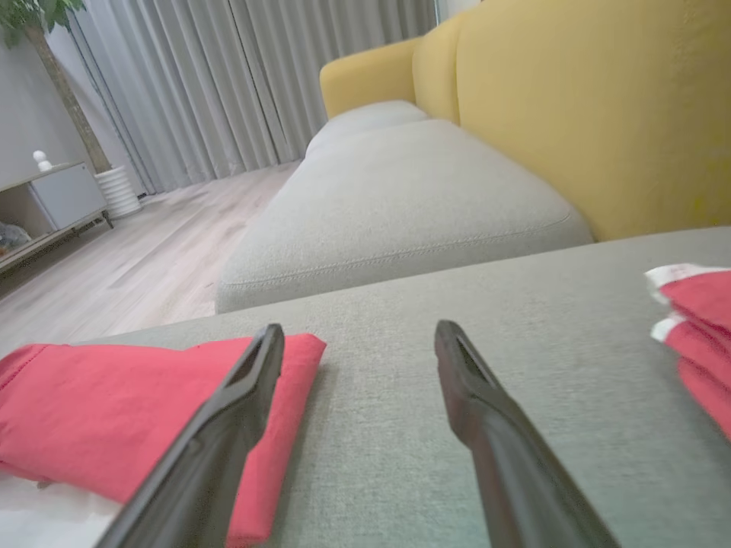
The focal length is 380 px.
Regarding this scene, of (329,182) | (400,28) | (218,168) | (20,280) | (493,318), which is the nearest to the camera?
(493,318)

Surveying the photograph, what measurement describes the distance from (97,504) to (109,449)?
3.5 centimetres

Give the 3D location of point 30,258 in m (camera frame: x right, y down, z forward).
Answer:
(-2.309, -0.113, 2.469)

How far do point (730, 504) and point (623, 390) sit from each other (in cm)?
6.3

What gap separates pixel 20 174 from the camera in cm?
238.1

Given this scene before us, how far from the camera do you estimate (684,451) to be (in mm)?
153

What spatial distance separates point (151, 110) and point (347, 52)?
1.79m

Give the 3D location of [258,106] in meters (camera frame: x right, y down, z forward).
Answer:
(-0.934, -1.458, 3.346)

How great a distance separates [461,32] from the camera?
4.147 ft

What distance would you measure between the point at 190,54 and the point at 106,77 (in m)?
0.79

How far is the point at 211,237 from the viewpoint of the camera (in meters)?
1.95

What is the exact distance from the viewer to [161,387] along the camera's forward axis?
0.665ft

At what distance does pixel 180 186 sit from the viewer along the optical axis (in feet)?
11.92

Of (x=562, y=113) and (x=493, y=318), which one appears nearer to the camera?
(x=493, y=318)

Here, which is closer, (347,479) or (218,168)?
(347,479)

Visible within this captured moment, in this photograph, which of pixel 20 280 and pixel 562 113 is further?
pixel 20 280

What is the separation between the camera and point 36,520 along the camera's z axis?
174 mm

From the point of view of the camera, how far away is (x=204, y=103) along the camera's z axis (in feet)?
10.93

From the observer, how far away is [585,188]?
1.796ft

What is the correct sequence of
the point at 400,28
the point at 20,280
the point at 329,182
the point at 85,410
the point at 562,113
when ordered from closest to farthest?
the point at 85,410 → the point at 562,113 → the point at 329,182 → the point at 20,280 → the point at 400,28

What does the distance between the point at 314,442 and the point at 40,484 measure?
0.15 m

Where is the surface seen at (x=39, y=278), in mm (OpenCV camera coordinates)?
(-1826, 24, 2005)

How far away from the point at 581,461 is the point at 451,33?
1552mm
